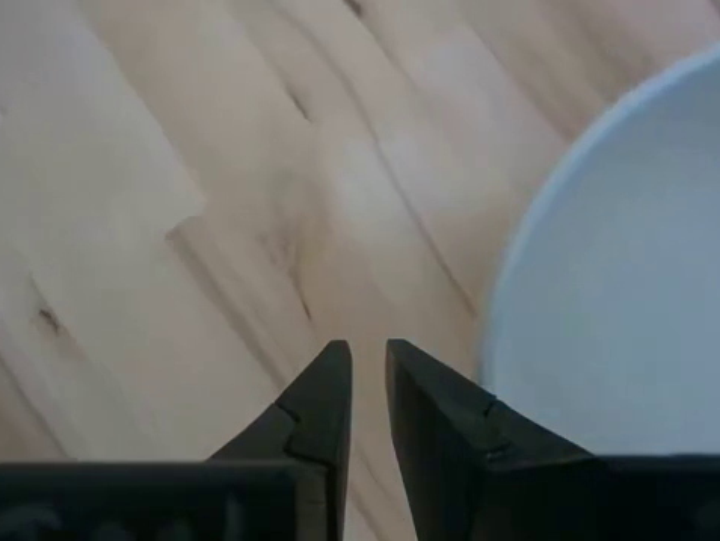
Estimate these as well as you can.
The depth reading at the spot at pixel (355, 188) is 17.2 centimetres.
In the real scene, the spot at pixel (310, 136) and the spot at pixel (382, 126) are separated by 2.6 centimetres, point to point.
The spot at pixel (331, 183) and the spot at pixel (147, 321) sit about 8.2 centimetres from each other.
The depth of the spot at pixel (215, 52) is 17.1 centimetres.
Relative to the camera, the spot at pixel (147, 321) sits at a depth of 16.9 centimetres.
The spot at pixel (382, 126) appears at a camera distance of 17.2 centimetres.
